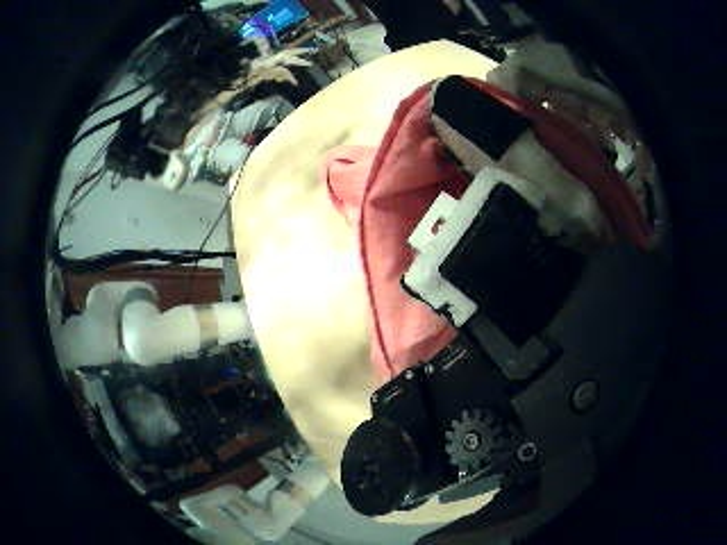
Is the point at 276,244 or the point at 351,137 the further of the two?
the point at 276,244

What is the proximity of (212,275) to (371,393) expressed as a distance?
72.88 inches

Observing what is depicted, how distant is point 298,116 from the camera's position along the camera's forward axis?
12.47 inches

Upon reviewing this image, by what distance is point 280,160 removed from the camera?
323 millimetres

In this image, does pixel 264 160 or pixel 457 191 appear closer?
pixel 457 191

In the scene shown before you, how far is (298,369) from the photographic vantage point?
273 millimetres

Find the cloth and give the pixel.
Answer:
[387, 273]

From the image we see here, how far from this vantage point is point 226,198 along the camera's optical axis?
1708mm

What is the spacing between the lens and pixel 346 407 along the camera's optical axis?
0.755 ft

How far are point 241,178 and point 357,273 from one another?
0.455 m

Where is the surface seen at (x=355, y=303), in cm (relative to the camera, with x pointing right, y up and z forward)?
(-0.3, -4.8, 23.2)

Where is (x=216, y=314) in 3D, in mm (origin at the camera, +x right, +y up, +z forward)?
(-291, -97, 285)

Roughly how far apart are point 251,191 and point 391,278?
40.4 centimetres

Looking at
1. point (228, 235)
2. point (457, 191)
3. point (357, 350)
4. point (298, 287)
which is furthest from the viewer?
point (228, 235)

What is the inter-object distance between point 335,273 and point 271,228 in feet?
0.579

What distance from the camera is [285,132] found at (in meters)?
0.331

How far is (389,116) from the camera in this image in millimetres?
220

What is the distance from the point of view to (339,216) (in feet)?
0.814
